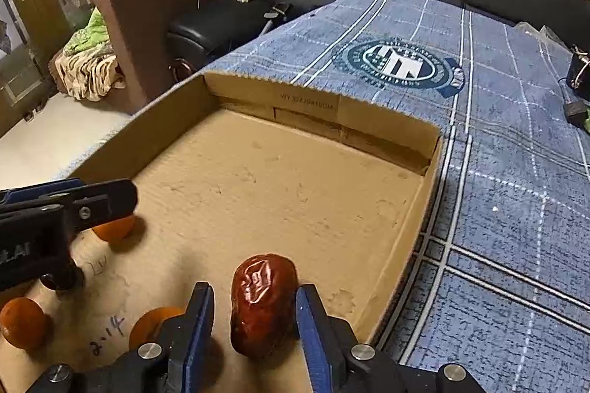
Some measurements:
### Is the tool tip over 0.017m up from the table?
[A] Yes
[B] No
[A] Yes

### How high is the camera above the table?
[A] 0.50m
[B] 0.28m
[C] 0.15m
[C] 0.15m

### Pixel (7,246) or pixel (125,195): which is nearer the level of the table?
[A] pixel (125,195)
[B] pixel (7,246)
[A] pixel (125,195)

